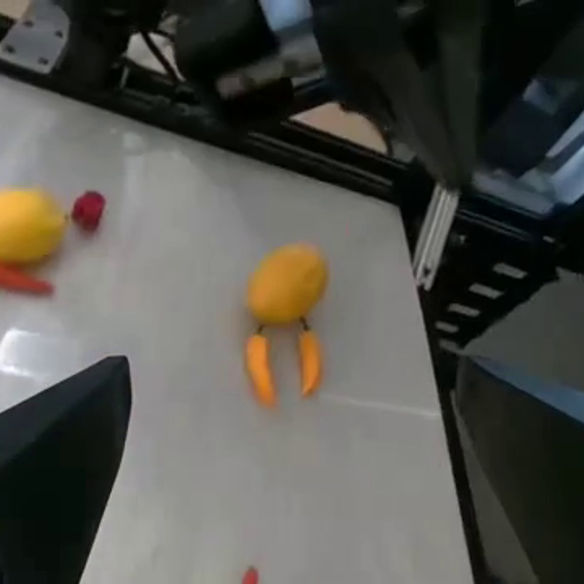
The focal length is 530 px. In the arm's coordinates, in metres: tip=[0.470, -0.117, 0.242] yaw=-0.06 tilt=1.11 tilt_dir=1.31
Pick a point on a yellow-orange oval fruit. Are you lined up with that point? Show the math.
Yellow-orange oval fruit: at (291, 276)
Spot straight below the gripper: below the picture
Error right in the picture ≈ 0.092 m
Error up in the picture ≈ 0.218 m
Picture right, in the arm's axes = (cos(yaw), sin(yaw)) = (cos(-0.06), sin(-0.06)) = (0.998, -0.060)
Picture up, in the arm's axes = (-sin(yaw), cos(yaw)) = (0.060, 0.998)
Move = error right × picture right + error up × picture up = 0.092 × (0.998, -0.060) + 0.218 × (0.060, 0.998) = (0.105, 0.212) m
New position = tip + move = (0.470, -0.117) + (0.105, 0.212) = (0.575, 0.095) m
Distance to move = √(0.105² + 0.212²) = 0.237 m
Lined up (within 0.02 m)? 0.237 ≥ 0.02, so no
